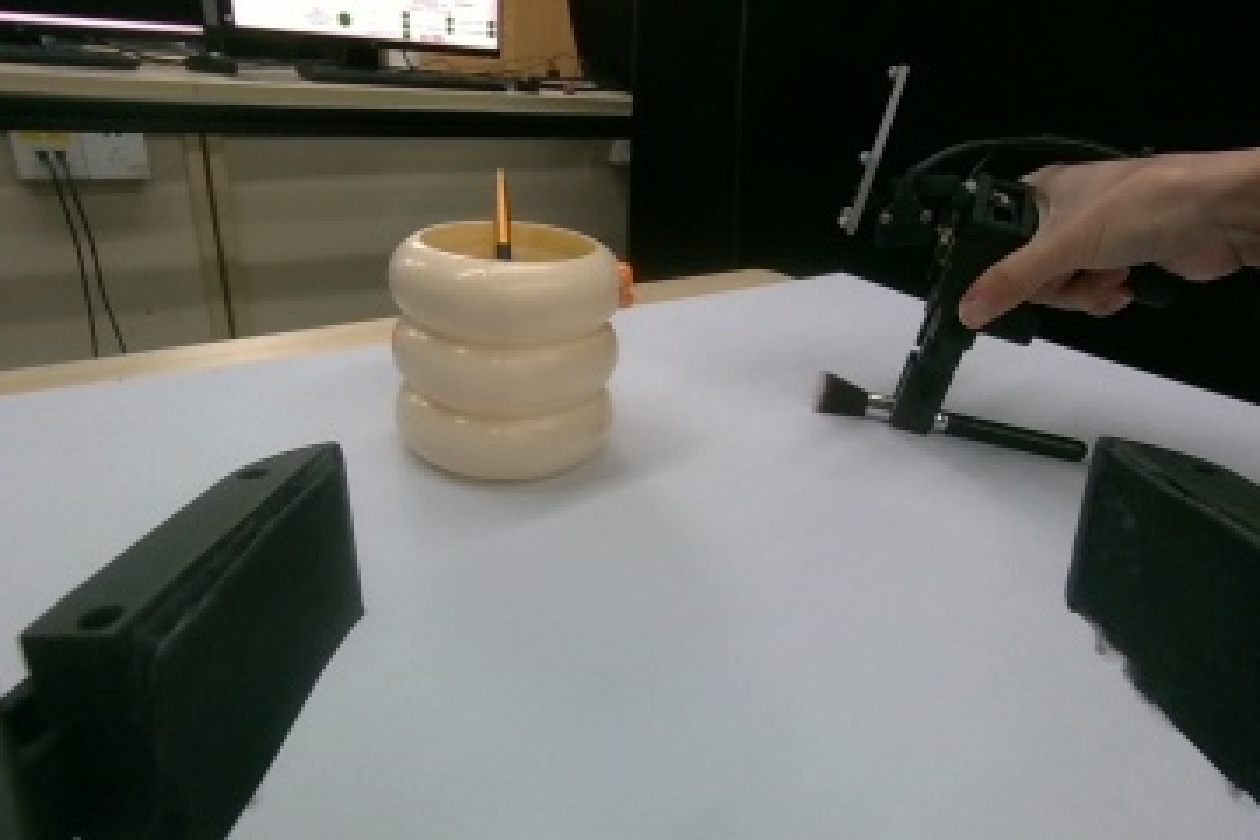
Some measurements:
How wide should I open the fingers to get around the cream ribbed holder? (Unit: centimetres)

10 centimeters

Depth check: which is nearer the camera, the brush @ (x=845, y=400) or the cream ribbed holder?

The cream ribbed holder

